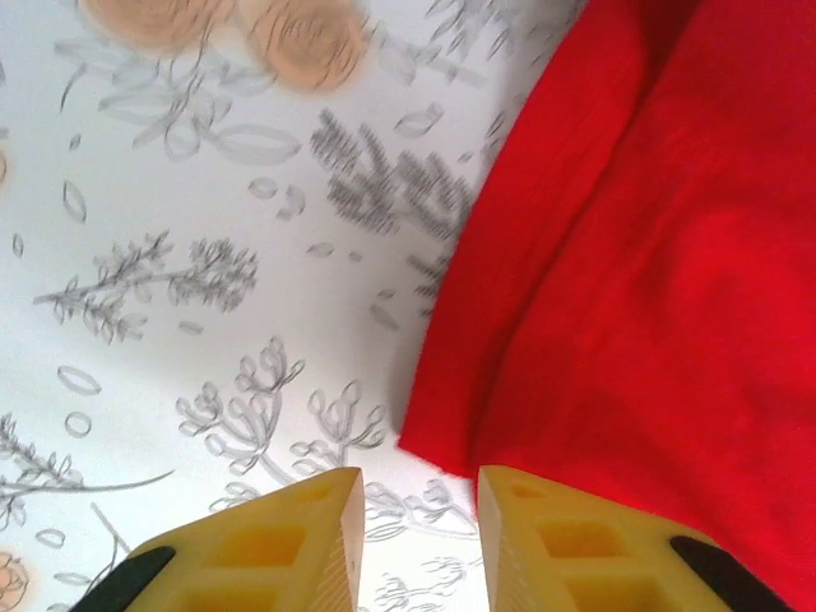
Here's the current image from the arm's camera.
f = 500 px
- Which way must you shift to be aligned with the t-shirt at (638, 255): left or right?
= right
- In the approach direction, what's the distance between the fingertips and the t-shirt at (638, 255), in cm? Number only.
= 5.3
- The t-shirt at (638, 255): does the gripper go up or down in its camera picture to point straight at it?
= up
